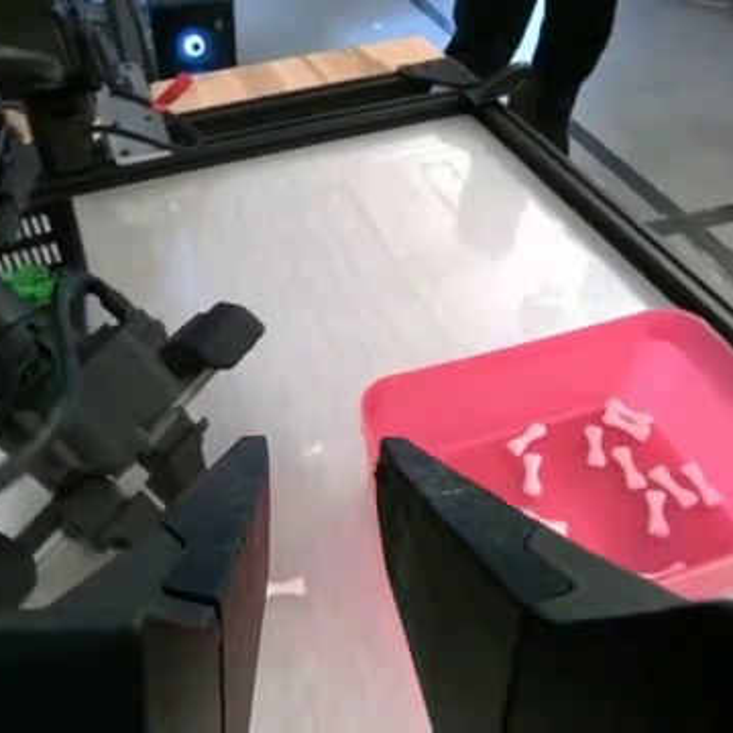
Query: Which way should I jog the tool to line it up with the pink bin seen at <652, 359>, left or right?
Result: right
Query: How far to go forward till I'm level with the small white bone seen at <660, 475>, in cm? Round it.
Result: roughly 20 cm
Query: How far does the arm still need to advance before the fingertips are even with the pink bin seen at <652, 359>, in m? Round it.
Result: roughly 0.24 m
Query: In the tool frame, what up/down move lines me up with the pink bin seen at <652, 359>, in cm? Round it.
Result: 7 cm down
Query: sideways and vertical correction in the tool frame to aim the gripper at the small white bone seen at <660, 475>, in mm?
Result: 188 mm right / 118 mm down
